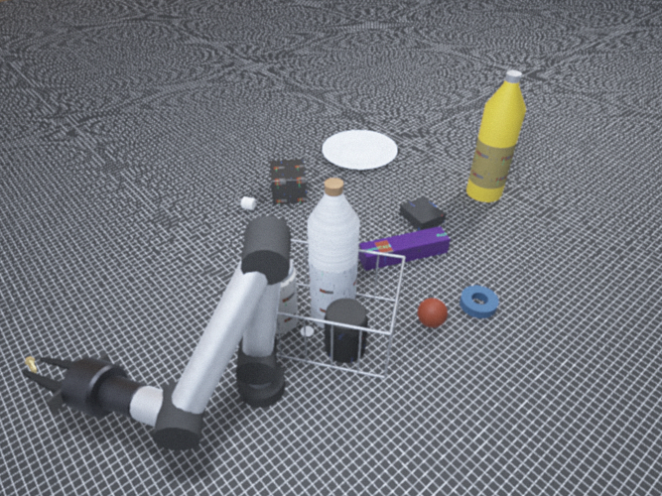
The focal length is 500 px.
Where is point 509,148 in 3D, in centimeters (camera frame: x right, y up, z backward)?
(40.9, 22.9, -117.4)

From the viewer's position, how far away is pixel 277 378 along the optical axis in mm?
843

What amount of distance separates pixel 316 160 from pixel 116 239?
1.904 feet

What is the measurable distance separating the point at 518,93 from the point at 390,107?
60.2cm

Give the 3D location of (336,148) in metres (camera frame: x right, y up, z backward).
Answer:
(0.016, 0.290, -1.457)

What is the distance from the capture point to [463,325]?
97.7 centimetres

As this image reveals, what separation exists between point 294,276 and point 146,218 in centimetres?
53.1

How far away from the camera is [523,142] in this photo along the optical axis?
148.9 centimetres

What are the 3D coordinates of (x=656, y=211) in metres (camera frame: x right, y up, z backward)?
(0.778, 0.087, -1.244)

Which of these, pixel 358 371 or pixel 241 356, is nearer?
pixel 241 356

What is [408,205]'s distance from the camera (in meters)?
1.215

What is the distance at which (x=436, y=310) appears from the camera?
0.936m

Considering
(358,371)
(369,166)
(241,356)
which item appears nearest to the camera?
(241,356)

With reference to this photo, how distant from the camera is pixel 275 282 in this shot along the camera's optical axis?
0.647 metres

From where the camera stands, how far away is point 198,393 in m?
0.648

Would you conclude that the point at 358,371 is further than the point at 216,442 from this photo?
Yes

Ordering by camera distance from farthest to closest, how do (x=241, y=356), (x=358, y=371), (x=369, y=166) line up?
(x=369, y=166) → (x=358, y=371) → (x=241, y=356)

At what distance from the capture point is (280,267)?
0.629 meters

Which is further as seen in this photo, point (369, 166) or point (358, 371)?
point (369, 166)

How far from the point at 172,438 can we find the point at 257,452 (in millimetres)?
179

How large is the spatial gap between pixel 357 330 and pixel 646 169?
3.334 feet

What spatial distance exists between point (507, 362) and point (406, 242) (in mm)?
321

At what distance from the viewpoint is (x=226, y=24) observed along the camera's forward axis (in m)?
2.296
